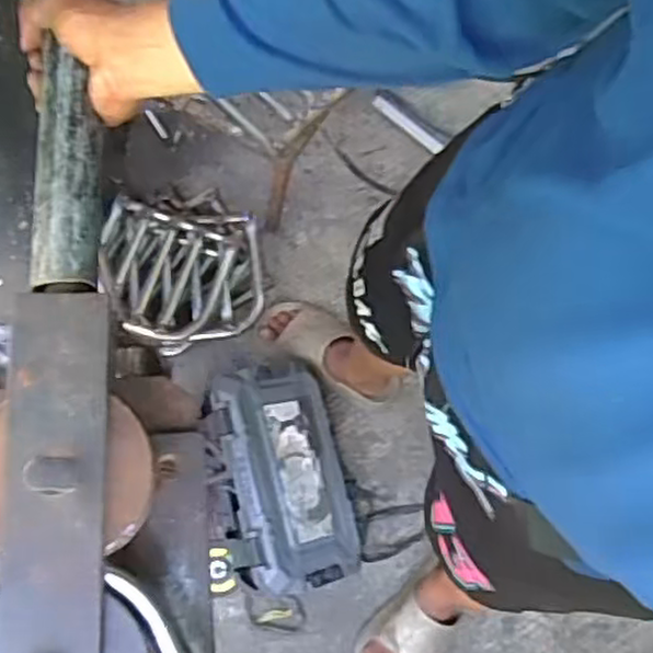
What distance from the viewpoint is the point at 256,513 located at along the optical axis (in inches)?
48.52

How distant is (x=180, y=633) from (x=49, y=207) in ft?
1.031

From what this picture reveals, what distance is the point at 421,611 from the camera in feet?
4.296

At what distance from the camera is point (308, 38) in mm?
458

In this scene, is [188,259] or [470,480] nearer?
[470,480]

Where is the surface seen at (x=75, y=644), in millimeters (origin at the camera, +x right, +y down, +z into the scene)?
(-159, 198, 459)

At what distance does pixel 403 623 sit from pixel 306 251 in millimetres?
722

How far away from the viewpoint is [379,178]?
1.595 metres

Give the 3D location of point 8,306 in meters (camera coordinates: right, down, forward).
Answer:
(-0.592, -0.039, 1.348)

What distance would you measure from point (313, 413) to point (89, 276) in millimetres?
872

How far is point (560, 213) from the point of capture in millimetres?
333

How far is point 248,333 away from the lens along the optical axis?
57.17 inches

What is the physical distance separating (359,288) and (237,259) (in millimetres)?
632

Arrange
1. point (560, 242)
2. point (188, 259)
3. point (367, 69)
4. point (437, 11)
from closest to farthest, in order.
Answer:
point (560, 242) → point (437, 11) → point (367, 69) → point (188, 259)

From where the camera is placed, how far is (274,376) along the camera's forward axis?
132.5 cm

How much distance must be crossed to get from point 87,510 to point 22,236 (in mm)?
737

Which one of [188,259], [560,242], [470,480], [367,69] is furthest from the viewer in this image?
[188,259]

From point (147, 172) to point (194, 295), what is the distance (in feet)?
0.985

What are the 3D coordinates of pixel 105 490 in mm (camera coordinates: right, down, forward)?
(-147, 106, 485)

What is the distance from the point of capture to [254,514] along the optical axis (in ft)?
4.044

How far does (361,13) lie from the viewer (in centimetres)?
43.9
